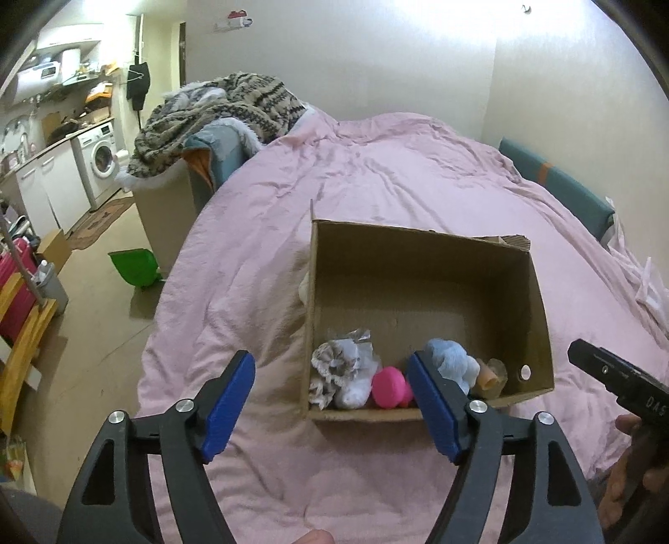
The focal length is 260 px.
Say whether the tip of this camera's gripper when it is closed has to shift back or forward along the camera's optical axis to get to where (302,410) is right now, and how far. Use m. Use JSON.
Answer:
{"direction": "forward", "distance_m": 0.050}

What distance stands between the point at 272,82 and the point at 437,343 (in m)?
1.105

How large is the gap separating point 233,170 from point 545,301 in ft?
2.528

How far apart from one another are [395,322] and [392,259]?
0.082 metres

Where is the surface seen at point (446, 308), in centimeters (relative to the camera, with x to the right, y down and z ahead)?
(16.2, 3.4, 33.5)

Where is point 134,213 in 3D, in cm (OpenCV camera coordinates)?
(-161.1, -58.2, 159.1)

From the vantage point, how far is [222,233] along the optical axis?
1.359 feet

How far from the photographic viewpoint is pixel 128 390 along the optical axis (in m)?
0.672

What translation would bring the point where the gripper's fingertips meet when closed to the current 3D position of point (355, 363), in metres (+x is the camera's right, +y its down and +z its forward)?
(0.027, 0.053, 0.145)

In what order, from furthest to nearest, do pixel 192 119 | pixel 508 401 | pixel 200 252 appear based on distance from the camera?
pixel 192 119
pixel 200 252
pixel 508 401

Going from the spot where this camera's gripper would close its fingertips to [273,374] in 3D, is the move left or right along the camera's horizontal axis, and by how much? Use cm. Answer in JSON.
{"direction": "left", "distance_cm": 6.8}

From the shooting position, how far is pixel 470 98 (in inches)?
50.68

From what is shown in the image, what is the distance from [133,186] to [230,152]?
409 mm

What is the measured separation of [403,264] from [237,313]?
23.1 cm

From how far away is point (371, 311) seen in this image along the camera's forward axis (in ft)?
1.070

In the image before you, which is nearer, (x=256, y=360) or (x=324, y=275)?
(x=256, y=360)

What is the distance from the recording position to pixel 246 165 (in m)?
0.559

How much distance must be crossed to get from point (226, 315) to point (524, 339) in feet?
1.332

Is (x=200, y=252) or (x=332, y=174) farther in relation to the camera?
(x=332, y=174)

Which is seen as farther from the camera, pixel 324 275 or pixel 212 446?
pixel 324 275

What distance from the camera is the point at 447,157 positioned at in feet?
3.564

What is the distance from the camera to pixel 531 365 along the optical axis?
0.242m

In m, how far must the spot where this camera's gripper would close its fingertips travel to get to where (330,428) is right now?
0.161

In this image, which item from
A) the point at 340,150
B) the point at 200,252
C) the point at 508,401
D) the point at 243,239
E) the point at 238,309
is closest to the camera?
the point at 508,401

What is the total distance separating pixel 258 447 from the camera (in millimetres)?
213

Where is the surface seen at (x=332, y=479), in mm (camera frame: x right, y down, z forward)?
(1, 193, 202)

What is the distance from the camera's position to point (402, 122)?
1248 mm
